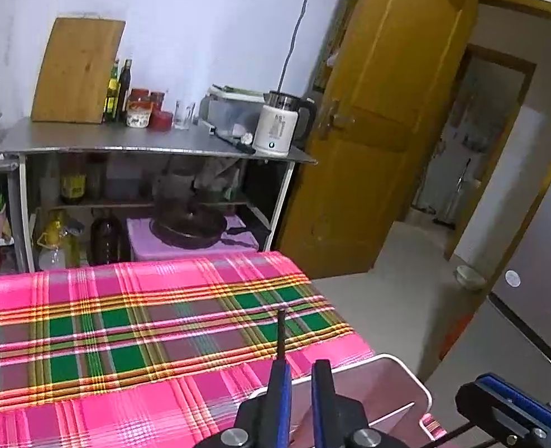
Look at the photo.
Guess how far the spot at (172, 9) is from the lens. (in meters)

1.23 m

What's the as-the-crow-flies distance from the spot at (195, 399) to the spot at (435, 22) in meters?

1.88 m

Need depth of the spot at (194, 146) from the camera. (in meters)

1.19 m

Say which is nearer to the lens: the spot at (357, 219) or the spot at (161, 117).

the spot at (161, 117)

